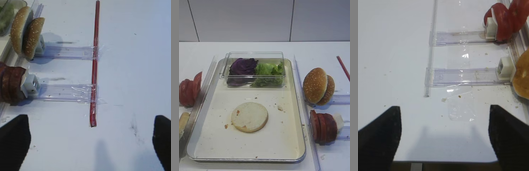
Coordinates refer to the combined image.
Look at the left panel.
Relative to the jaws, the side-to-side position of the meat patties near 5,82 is 0.137 metres left.
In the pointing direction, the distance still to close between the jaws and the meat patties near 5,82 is 0.162 metres.
